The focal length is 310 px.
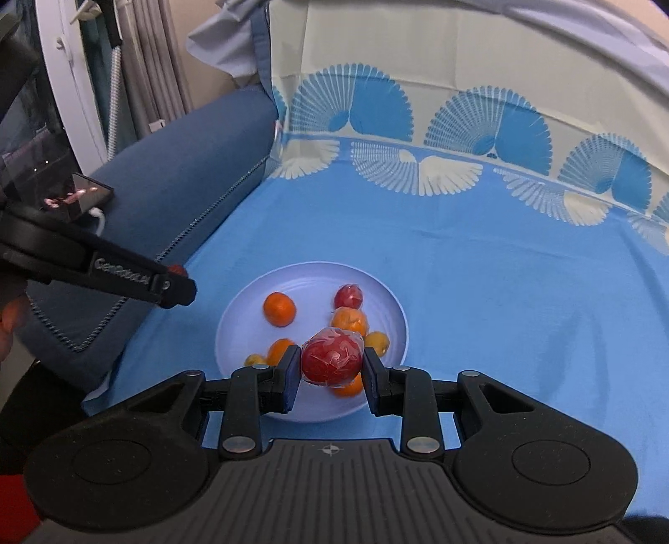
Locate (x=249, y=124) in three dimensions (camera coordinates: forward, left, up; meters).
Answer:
(0.536, 0.160, 0.301)

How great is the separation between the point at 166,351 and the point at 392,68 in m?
0.616

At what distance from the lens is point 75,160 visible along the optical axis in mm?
769

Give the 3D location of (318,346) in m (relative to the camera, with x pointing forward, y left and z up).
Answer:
(0.131, 0.006, -0.028)

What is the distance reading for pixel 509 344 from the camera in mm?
299

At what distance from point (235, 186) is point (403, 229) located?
302mm

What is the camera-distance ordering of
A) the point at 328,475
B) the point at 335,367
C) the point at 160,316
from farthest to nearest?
1. the point at 160,316
2. the point at 335,367
3. the point at 328,475

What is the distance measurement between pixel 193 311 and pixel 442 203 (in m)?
0.413

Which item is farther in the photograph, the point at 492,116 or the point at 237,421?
the point at 492,116

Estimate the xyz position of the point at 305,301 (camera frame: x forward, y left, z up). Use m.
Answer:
(0.361, 0.032, -0.024)

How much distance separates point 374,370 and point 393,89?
594mm

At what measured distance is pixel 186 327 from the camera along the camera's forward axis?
34.6 cm

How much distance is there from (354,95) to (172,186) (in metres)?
0.401

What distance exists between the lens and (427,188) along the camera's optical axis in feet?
1.713

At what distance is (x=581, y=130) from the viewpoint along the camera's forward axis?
0.427 metres

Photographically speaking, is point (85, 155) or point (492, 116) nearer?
point (492, 116)

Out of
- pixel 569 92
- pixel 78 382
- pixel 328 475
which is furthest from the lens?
pixel 569 92

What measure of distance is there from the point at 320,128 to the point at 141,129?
56.1 centimetres

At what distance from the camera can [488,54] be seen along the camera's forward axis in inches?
16.63

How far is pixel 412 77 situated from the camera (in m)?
0.503

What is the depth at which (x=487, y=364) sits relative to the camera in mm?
288

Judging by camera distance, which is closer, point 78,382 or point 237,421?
point 237,421

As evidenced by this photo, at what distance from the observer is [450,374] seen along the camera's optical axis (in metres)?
0.286
